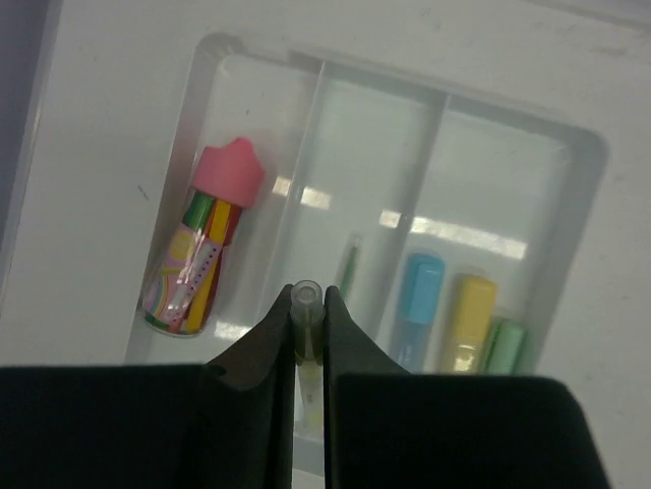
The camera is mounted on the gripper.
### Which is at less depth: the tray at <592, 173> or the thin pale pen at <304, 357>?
The thin pale pen.

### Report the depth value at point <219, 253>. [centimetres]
Maybe 25.2 cm.

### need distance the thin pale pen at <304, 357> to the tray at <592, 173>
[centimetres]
Estimated: 25.2 cm.

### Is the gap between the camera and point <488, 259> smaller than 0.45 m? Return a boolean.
True

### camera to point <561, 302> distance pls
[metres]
About 0.280 m from the camera.

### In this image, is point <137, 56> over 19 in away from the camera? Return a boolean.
False

